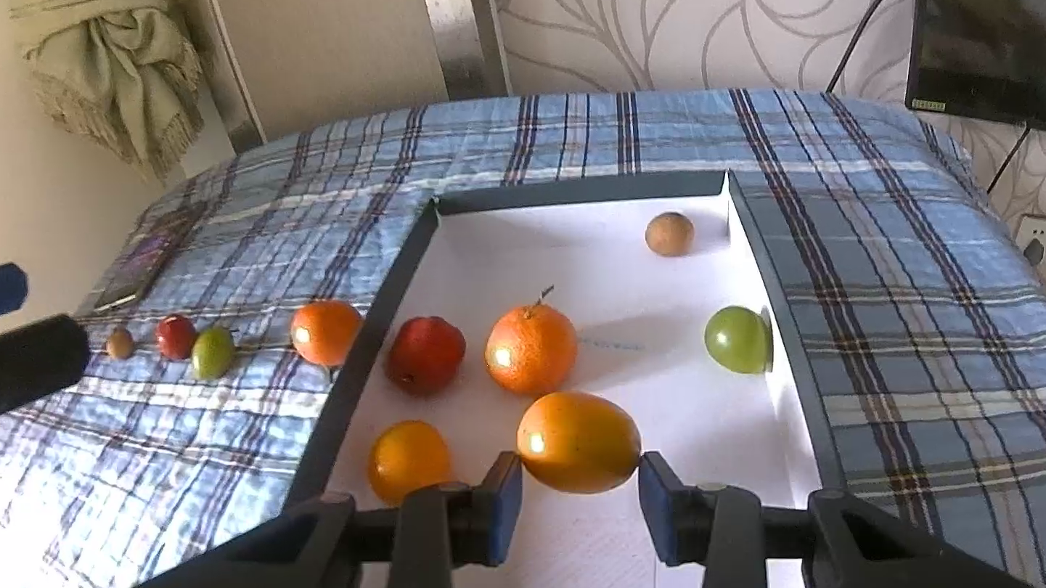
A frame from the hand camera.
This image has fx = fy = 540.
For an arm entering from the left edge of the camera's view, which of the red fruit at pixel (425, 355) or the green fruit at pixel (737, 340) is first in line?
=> the red fruit
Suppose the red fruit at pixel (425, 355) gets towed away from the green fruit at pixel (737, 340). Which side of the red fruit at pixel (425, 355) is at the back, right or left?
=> right
